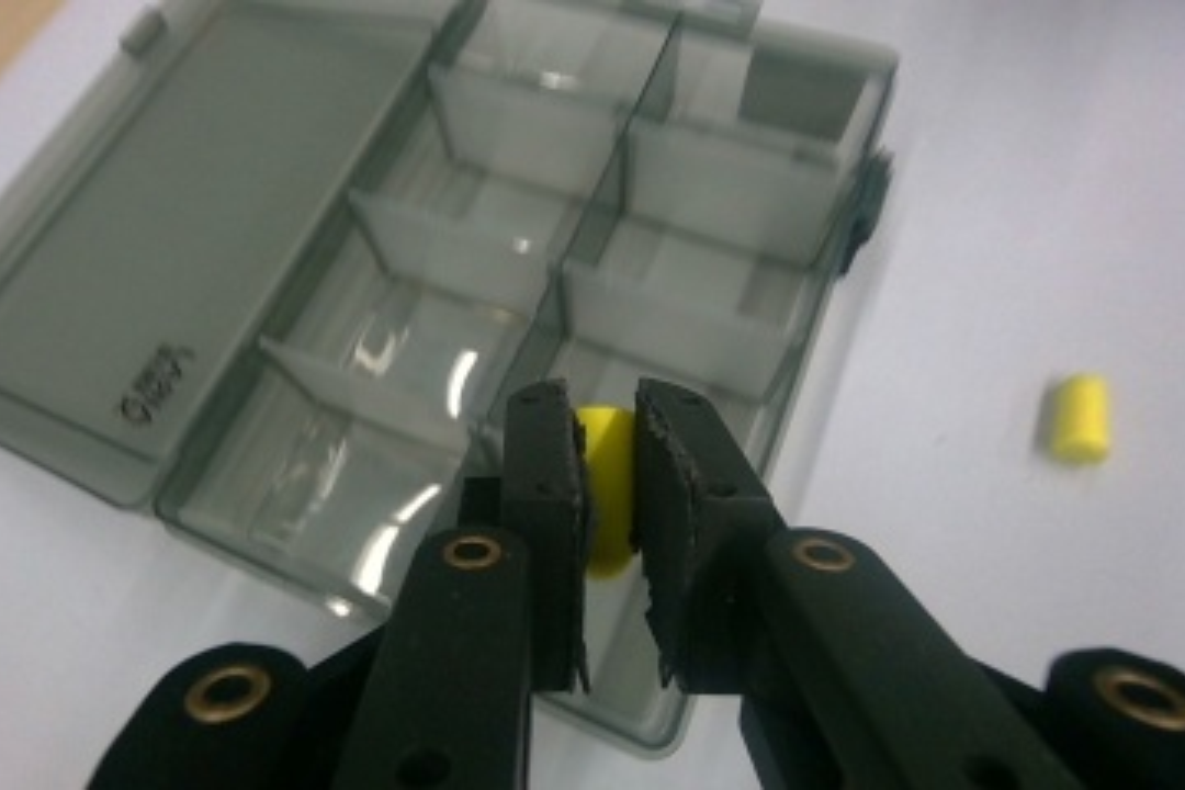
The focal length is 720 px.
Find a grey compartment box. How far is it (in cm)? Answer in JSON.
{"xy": [367, 212], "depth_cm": 20.1}
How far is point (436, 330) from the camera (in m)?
0.226
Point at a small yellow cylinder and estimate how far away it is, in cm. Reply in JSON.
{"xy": [1081, 439], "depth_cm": 18.8}
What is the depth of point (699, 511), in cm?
6.5
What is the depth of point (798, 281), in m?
0.224
